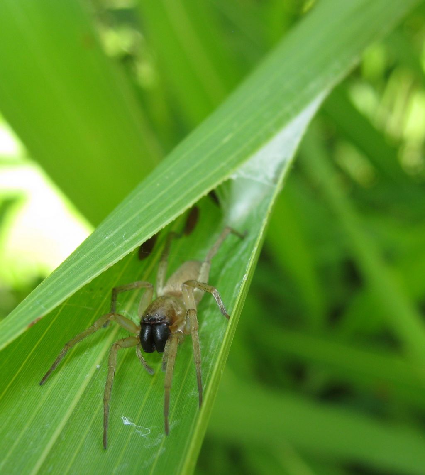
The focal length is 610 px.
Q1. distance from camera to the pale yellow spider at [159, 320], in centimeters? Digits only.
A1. 5.8

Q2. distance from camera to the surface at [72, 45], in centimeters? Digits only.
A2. 5.7

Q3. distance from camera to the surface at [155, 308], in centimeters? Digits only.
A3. 6.0

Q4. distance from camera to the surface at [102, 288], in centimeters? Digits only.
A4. 5.1

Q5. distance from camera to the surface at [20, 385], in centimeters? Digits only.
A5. 4.5

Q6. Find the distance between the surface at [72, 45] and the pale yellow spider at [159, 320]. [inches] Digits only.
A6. 1.1

